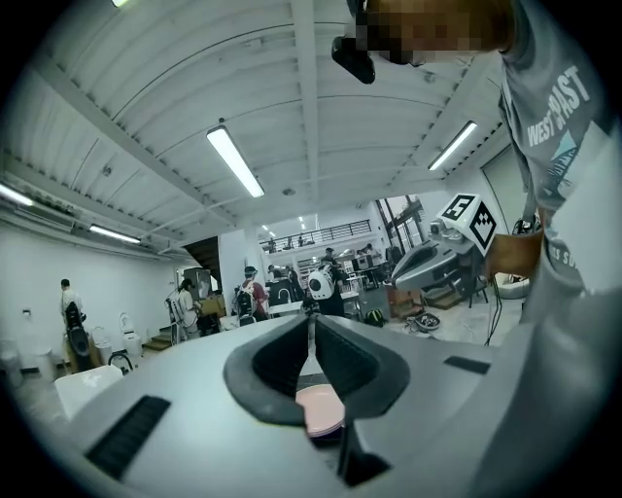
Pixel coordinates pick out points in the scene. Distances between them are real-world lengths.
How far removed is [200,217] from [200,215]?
0.097 m

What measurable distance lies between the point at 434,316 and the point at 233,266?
3.999 meters

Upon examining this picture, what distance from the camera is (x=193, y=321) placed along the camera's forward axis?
2.079 meters

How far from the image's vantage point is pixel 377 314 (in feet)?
7.672

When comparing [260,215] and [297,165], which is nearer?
[297,165]

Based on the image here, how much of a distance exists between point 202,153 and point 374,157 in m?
2.488

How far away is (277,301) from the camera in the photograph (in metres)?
2.829

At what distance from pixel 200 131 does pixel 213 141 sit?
0.390 m

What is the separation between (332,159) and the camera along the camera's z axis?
201.9cm

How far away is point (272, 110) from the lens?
3.655 feet

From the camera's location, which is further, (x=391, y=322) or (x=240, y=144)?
(x=391, y=322)

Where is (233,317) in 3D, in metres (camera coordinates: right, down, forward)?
(-1.341, 1.275, 2.243)

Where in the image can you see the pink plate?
(321, 409)

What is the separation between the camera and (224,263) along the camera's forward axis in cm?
308.6

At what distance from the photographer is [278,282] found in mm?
3072

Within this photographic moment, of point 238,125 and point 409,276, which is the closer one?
point 409,276

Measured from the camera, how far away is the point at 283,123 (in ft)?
4.227

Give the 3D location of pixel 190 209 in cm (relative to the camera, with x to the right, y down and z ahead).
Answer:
(-227.9, -67.0, 227.9)
